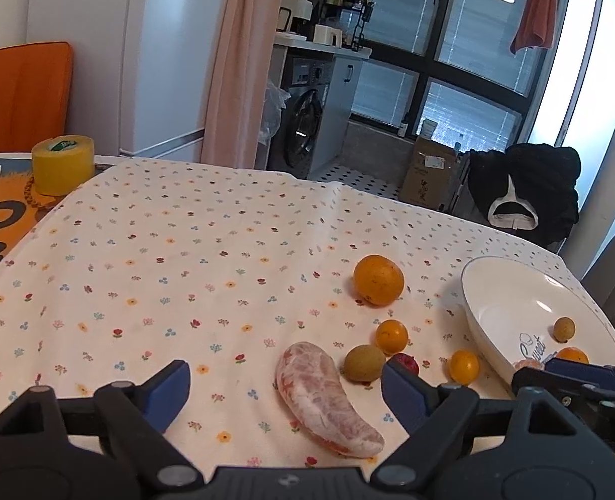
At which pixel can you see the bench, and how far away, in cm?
(171, 263), 30.3 cm

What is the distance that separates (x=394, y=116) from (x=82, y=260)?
2.819m

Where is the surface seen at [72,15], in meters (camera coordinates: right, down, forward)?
(-0.616, -0.655, 0.713)

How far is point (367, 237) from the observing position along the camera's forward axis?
417 mm

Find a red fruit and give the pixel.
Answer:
(405, 361)

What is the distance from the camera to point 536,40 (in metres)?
1.522

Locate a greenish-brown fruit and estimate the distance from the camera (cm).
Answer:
(361, 363), 23.6 cm

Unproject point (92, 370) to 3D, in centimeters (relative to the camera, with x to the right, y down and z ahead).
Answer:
(-13.2, 7.2, 19.5)

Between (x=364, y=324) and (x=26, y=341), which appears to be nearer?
(x=26, y=341)

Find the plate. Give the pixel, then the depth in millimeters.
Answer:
[507,288], 361 millimeters

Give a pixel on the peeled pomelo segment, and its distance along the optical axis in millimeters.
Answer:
(326, 402), 202 millimeters

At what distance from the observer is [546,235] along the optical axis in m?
1.084

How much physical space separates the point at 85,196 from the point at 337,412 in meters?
0.310

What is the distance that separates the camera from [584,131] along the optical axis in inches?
52.89

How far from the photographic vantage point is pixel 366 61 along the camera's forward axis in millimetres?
2596

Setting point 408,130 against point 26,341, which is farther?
point 408,130

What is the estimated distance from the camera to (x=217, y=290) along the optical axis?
288 mm

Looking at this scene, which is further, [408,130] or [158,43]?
[408,130]

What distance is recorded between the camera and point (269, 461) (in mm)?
179

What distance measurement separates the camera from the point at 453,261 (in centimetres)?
42.4

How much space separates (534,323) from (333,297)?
8.88 inches

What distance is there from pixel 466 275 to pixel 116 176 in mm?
398
